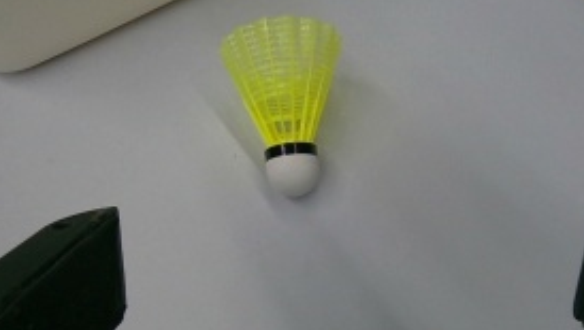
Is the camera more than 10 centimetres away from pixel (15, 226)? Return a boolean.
true
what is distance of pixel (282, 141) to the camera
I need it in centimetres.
Roughly 22.5 centimetres.
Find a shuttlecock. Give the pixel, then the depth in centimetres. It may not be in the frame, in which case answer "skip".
(286, 105), 22.6 centimetres
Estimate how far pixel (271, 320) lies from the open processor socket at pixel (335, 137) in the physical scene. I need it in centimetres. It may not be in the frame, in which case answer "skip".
skip
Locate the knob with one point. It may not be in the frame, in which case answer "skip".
skip
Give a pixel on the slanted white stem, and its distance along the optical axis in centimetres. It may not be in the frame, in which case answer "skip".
skip
